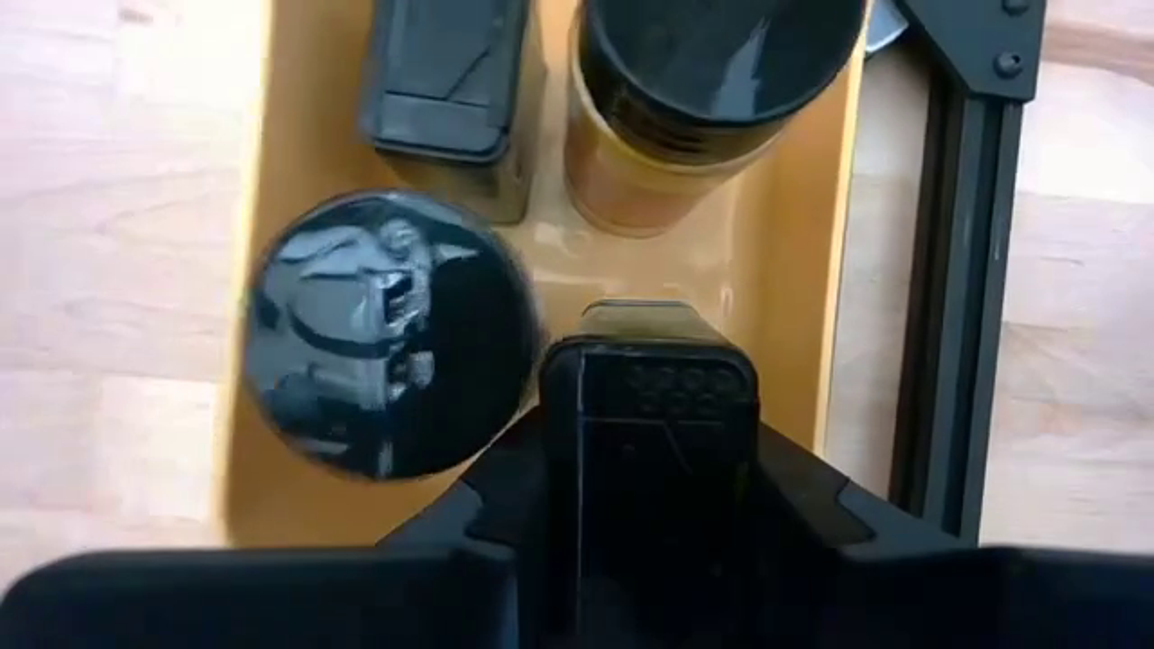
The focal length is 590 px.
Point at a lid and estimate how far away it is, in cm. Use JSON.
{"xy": [390, 345], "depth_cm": 8.5}
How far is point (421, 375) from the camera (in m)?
0.086
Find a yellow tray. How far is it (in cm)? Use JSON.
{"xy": [747, 260], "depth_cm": 19.3}
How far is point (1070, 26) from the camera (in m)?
0.202
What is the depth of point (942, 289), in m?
0.191
